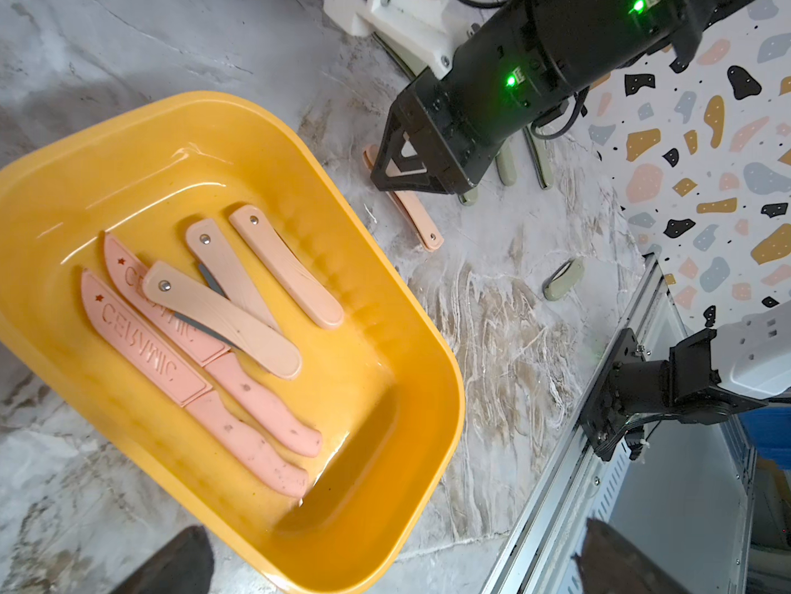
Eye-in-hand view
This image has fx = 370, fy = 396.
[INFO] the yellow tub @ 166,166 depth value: 21.1 cm.
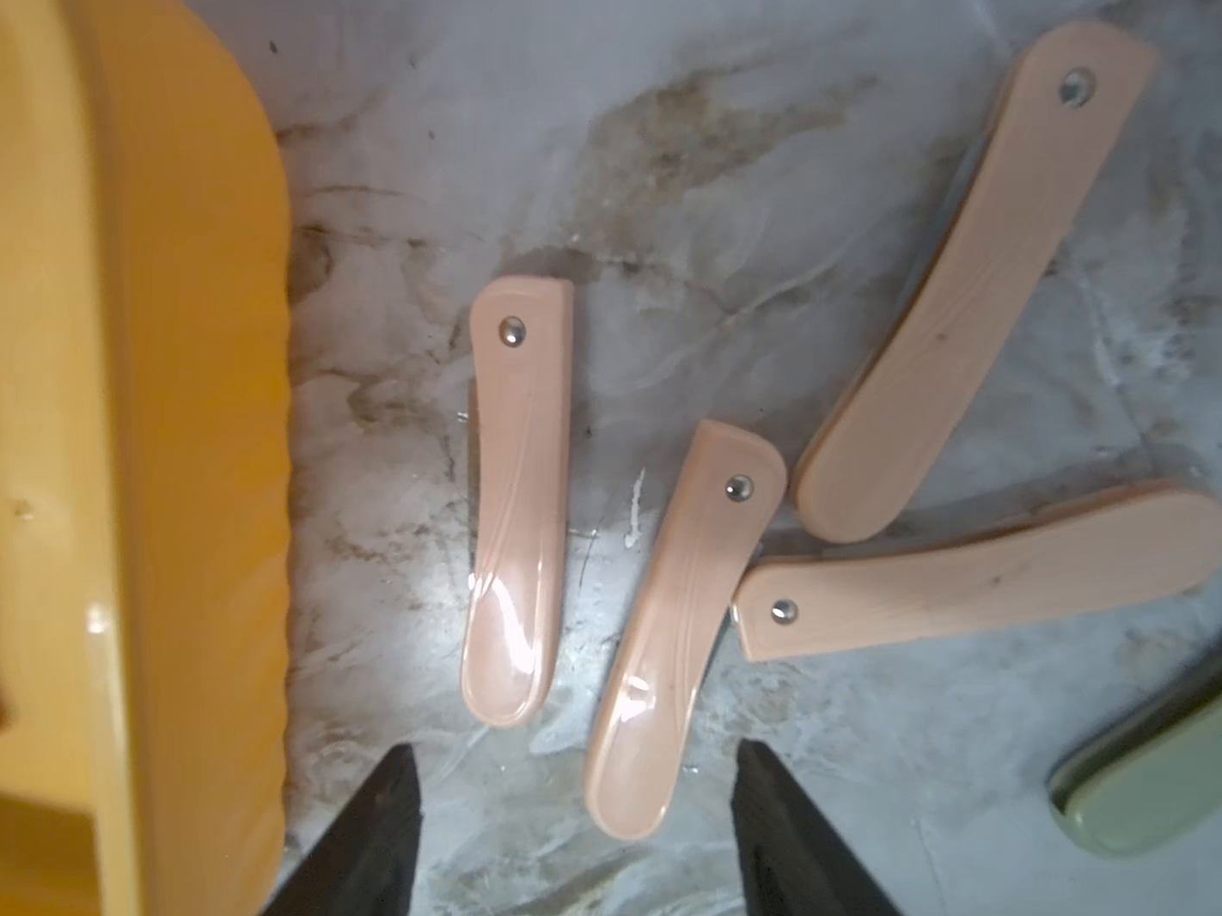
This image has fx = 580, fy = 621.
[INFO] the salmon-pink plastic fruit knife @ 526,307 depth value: 11.9 cm.
